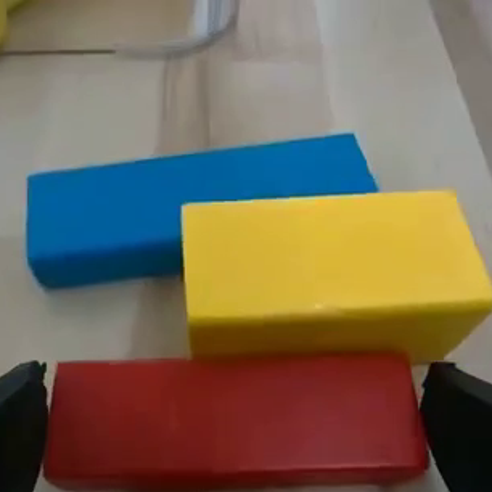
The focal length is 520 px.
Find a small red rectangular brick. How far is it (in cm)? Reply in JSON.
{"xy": [233, 422], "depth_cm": 10.4}
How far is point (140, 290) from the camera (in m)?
0.137
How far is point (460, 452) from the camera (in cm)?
9.1
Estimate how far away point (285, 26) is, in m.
0.193
